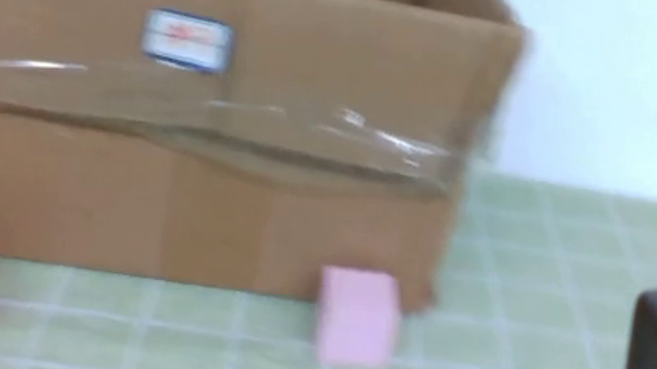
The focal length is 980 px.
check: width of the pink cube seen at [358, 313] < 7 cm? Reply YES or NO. YES
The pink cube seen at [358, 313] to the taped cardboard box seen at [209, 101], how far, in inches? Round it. approximately 5 in
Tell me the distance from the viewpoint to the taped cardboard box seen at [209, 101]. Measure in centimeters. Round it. approximately 48 cm
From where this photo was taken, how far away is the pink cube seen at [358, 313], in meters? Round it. approximately 0.51 m
